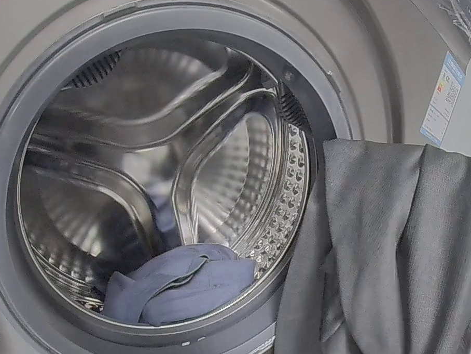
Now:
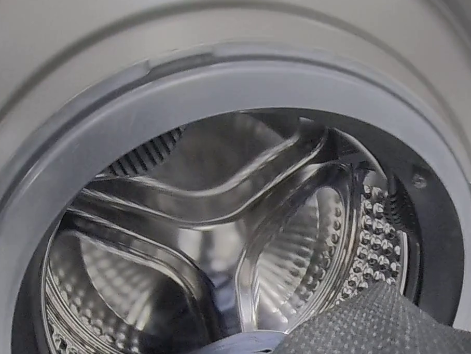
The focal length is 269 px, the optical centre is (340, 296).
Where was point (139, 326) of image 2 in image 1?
[92, 253]
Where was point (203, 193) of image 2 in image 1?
[142, 120]
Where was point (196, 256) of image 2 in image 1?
[139, 179]
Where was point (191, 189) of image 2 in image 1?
[132, 118]
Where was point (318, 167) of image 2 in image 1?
[245, 95]
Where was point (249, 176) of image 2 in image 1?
[182, 104]
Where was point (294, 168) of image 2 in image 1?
[223, 96]
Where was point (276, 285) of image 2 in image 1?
[215, 208]
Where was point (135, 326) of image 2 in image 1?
[89, 252]
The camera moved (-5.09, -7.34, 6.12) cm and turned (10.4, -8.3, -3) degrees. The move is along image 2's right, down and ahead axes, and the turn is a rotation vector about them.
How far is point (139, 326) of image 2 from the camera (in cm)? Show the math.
Match in image 1: (92, 253)
Lens distortion: too large to triangulate
Depth by eye ≈ 36.2 cm
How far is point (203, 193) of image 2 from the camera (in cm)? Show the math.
Match in image 1: (142, 120)
Lens distortion: too large to triangulate
Depth by eye ≈ 31.1 cm
